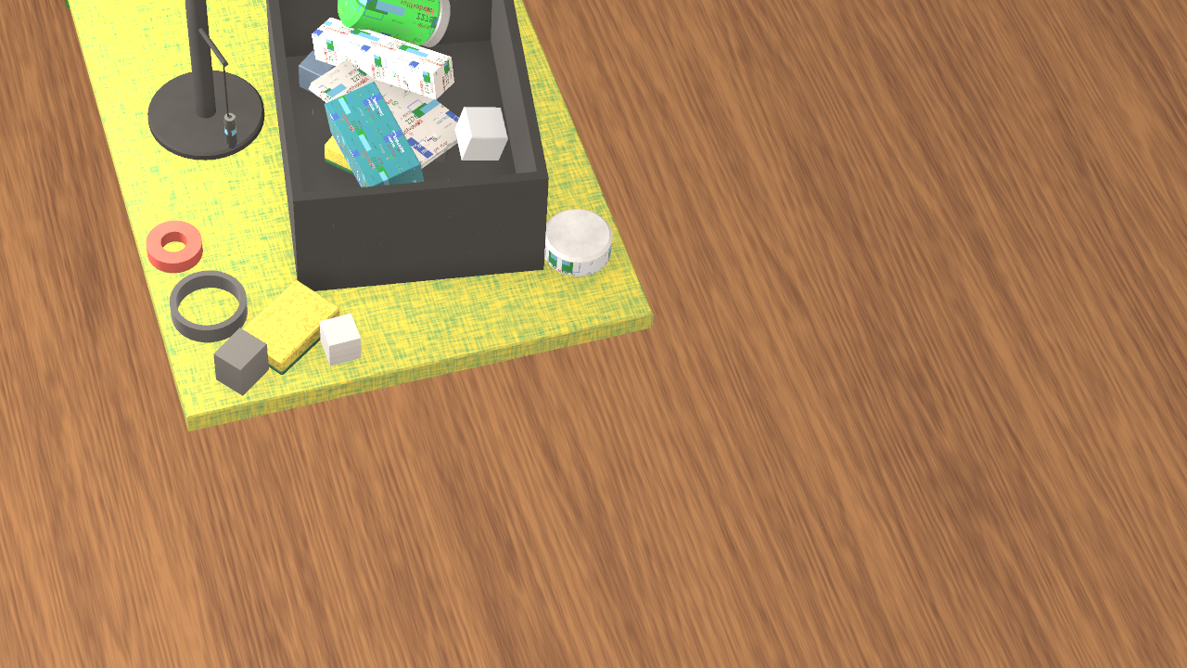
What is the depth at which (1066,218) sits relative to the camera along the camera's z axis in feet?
15.37

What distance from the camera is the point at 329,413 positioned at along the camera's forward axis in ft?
14.30

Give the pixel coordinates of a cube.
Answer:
[340, 340]

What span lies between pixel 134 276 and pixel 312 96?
43.70 inches

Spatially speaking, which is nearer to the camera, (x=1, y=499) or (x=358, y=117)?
(x=358, y=117)

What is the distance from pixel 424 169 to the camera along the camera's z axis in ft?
11.25

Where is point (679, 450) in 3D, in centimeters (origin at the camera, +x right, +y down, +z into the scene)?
(13.7, 18.5, 434.7)

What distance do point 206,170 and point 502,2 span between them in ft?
1.39

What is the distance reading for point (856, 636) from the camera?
4.15 meters

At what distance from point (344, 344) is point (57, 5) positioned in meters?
1.89

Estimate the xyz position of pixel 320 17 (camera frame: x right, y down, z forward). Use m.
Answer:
(-0.349, -0.404, 3.487)

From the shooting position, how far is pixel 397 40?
3364mm

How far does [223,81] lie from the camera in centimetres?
348.9

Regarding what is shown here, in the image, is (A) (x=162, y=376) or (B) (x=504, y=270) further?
(A) (x=162, y=376)

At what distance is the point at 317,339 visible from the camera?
10.674 feet

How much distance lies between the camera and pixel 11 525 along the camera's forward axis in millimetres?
4200

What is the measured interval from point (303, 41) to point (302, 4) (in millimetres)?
67
